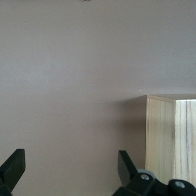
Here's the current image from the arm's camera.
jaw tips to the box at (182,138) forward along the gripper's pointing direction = 10.2 inches
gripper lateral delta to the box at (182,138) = Right 11.2 inches
